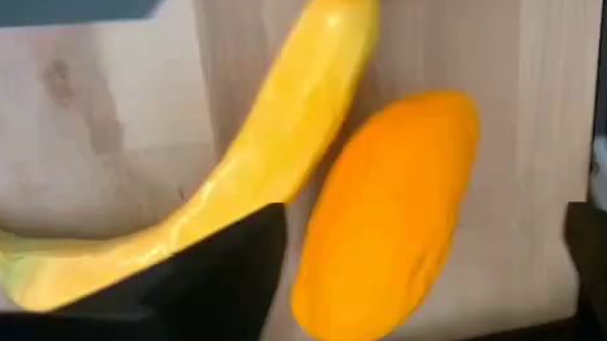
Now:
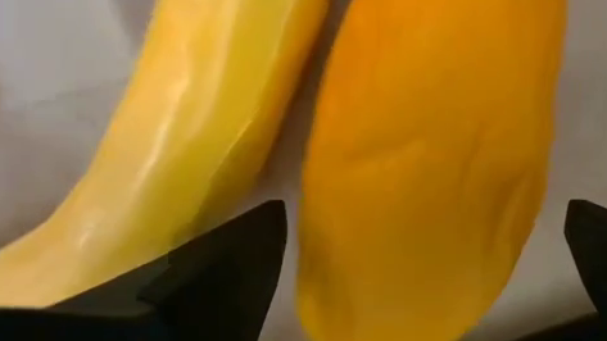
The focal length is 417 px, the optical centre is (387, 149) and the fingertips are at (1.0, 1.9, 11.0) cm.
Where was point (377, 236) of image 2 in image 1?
[348, 268]
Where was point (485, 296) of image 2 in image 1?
[402, 315]
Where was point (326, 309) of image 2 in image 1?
[311, 304]
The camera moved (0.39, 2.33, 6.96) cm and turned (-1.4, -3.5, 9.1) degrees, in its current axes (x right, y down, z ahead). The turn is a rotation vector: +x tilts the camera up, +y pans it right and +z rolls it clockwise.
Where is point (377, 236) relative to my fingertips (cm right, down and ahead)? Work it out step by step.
Match in image 1: (348, 268)
Lens distortion: small
Without the rotation = (348, 268) rotated by (1.4, 3.5, -9.1) degrees = (392, 259)
Disparity in y = 259 − 236 = 23 px
Pixels from centre = 259 − 149 = 110 px
Depth = (focal length × move down − pixels from centre × move ahead) / disparity = (417 × 2.33 − 110 × 6.96) / 23 = (971.61 − 765.6) / 23 = 206.01 / 23 = 9.0 cm
Right of the camera = (x − centre x) × depth / focal length = (377 − 387) × 9.0 / 417 = -0.2 cm
Down from the camera = (y − centre y) × depth / focal length = (236 − 149) × 9.0 / 417 = 1.9 cm
From the fingertips = (right, down, depth) − fingertips = (-0.2, 1.9, 9.0) − (1.0, 1.9, 11.0) = (-1.2, 0.0, -2.0) cm
Would the fingertips close on that exact spot? yes
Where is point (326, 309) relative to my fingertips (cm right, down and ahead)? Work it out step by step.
Match in image 1: (311, 304)
Lens distortion: small
Without the rotation = (311, 304) rotated by (1.4, 3.5, -9.1) degrees = (362, 299)
Disparity in x = 362 − 326 = 36 px
Pixels from centre = 362 − 387 = -25 px
Depth = (focal length × move right − pixels from centre × move ahead) / disparity = (417 × 0.39 − (-25) × 6.96) / 36 = (162.63 − (-174)) / 36 = 336.63 / 36 = 9.4 cm
Right of the camera = (x − centre x) × depth / focal length = (326 − 387) × 9.4 / 417 = -1.4 cm
Down from the camera = (y − centre y) × depth / focal length = (309 − 149) × 9.4 / 417 = 3.6 cm
From the fingertips = (right, down, depth) − fingertips = (-1.4, 3.6, 9.4) − (1.0, 1.9, 11.0) = (-2.4, 1.7, -1.6) cm
Would the fingertips close on that exact spot? maybe
